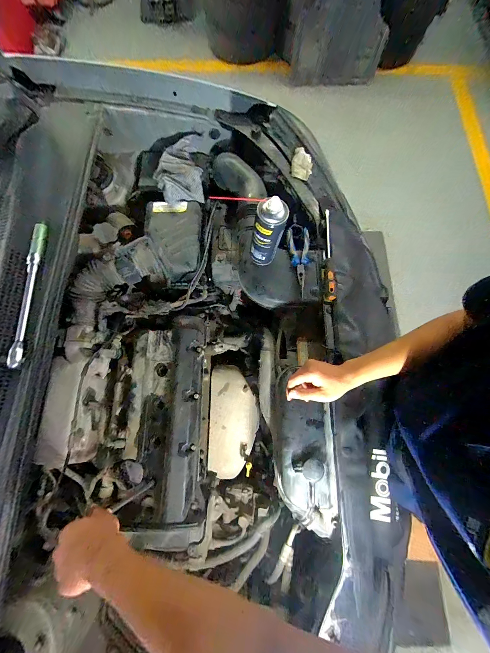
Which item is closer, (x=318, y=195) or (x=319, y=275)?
(x=319, y=275)

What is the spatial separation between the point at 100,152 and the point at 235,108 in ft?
1.38

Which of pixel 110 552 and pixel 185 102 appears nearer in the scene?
pixel 110 552

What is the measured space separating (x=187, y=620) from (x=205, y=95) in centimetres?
103.8

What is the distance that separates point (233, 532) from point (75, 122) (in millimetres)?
1190

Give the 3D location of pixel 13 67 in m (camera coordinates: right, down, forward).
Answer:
(-0.583, -0.652, 0.637)

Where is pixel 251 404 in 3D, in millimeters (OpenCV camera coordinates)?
(21, 241, 763)

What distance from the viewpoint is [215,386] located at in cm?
75.7

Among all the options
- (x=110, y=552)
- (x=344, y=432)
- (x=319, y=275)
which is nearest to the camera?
(x=110, y=552)

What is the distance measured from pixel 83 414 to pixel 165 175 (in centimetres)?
67.7

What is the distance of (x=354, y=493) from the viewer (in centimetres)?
50.0

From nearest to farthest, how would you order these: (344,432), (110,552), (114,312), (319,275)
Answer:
1. (110,552)
2. (344,432)
3. (319,275)
4. (114,312)

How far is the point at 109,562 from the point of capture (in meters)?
0.33

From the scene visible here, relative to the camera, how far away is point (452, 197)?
1.26 m

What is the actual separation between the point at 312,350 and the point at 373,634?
0.55 metres

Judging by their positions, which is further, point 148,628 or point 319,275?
point 319,275

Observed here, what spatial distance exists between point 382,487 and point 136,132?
1.20m

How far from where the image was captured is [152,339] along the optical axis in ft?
2.25

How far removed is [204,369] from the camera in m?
0.74

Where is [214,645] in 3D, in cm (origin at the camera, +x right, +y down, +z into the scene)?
(-3.3, 34.1, 26.4)

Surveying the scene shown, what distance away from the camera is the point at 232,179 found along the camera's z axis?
27.91 inches

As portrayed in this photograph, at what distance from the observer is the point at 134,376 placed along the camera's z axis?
2.166ft

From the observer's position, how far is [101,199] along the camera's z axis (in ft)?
2.47
